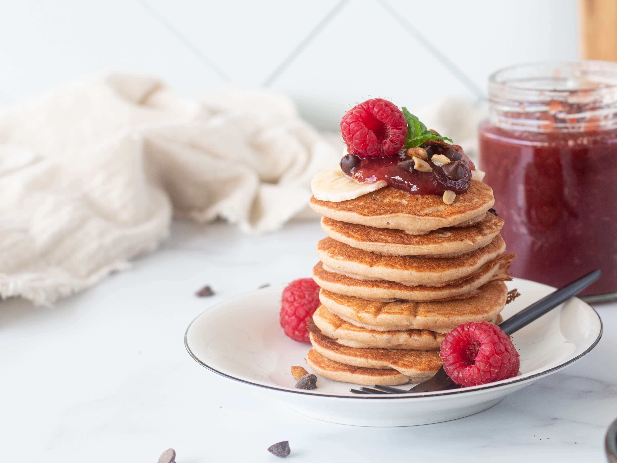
In this image, the depth of the white plate is roughly 49.1 cm.
The nearer to the camera, of the raspberry seen at (479, 354) and the jar of red jam seen at (574, 175), is the raspberry.
Measured across, the raspberry seen at (479, 354) comes to 2.3 cm.
From the lens, the pancake seen at (406, 289) is about 44.6 cm away.
